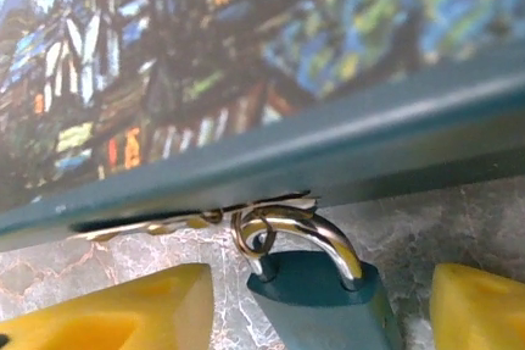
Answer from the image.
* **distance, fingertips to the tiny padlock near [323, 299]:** 0.4 cm
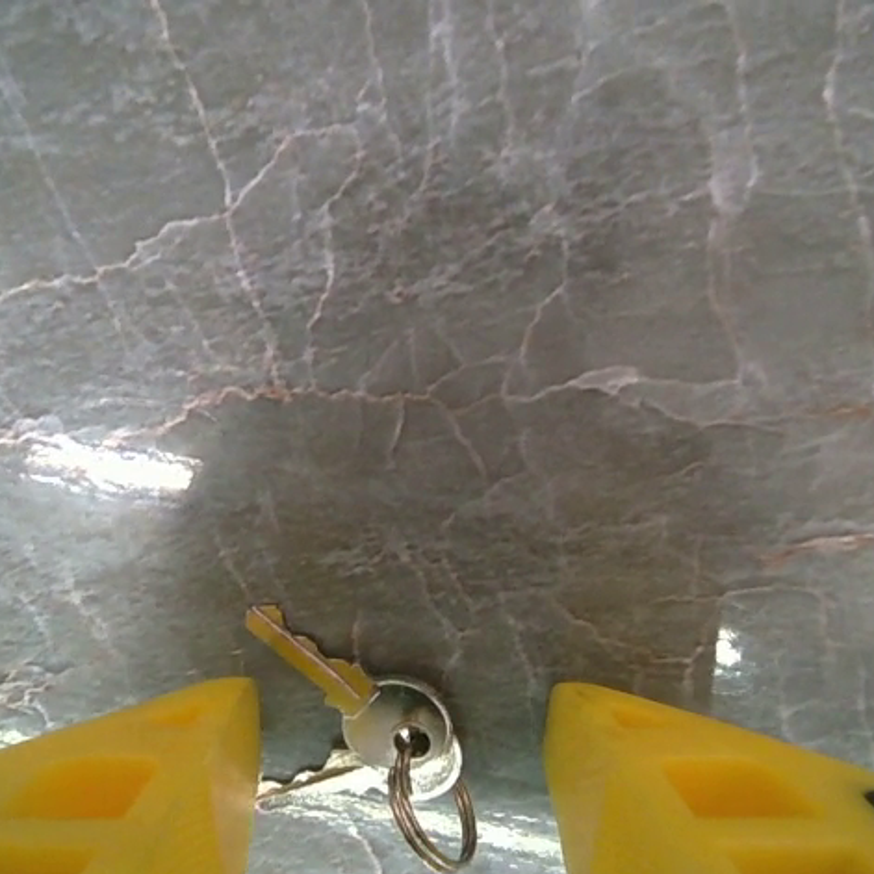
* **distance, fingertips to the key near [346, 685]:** 0.9 cm
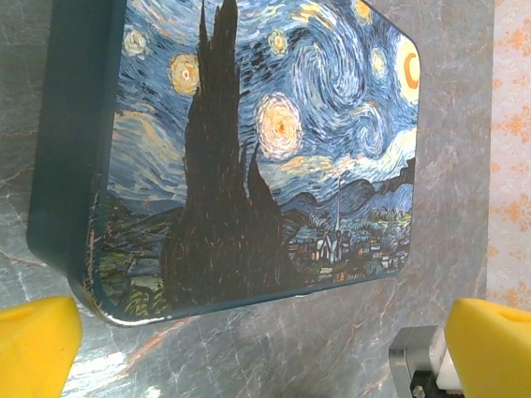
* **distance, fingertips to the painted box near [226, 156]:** 4.7 cm
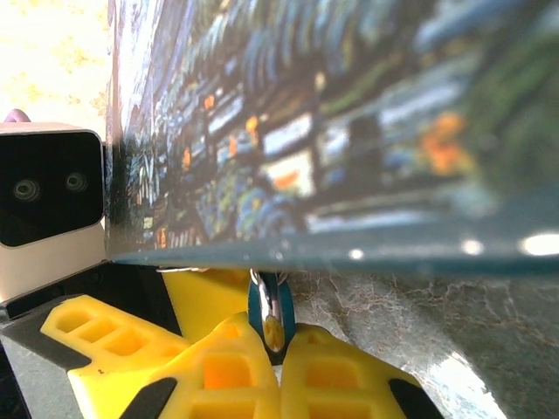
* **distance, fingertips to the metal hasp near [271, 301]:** 1.8 cm
